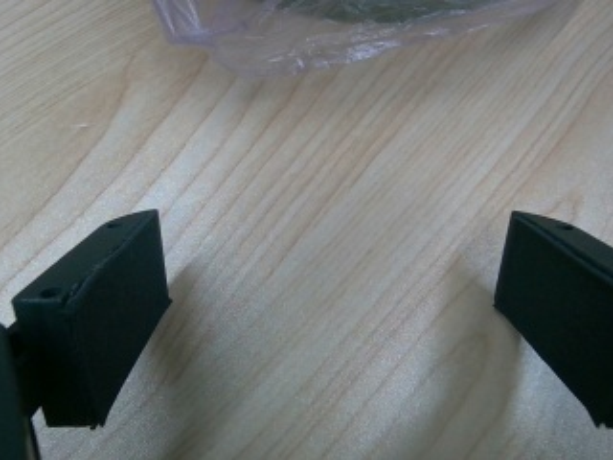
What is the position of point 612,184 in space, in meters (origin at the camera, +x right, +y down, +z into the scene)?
(0.086, -0.013, 0.118)

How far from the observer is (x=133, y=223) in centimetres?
8.3

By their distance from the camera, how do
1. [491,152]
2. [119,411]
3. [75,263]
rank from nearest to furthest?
[75,263] < [119,411] < [491,152]

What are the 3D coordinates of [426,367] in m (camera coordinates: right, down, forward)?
(0.027, 0.031, 0.096)

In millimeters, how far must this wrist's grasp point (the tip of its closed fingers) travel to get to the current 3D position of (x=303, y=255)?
11

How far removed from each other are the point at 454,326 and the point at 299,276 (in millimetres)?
39

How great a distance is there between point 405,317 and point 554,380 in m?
0.036

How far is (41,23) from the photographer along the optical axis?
14.1 cm

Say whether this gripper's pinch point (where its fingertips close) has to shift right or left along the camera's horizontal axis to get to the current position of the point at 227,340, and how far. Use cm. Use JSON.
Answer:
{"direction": "left", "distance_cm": 2.6}

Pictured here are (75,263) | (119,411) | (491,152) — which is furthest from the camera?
(491,152)

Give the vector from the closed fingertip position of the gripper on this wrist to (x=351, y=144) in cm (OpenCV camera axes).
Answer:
(0.6, -3.2, 0.9)

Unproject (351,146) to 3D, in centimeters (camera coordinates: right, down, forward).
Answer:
(1.3, -2.4, 12.2)

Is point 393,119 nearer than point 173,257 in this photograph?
No

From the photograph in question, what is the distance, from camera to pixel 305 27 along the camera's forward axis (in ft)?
0.467

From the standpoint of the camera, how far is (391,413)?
0.092 metres

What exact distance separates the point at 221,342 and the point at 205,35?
102 mm

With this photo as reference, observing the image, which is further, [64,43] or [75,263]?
[64,43]

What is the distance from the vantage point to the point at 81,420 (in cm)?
6.3

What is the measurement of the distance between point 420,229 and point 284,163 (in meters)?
0.042

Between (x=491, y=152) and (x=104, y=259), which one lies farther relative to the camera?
(x=491, y=152)

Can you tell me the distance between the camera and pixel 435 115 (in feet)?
0.418

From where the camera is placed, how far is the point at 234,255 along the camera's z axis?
0.107 m

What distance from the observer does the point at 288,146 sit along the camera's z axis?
0.399 feet

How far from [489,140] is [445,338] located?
6.2 centimetres

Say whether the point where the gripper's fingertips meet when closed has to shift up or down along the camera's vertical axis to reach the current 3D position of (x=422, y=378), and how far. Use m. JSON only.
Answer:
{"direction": "down", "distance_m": 0.026}

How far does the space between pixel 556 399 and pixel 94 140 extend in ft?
0.451

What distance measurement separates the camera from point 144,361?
0.311ft
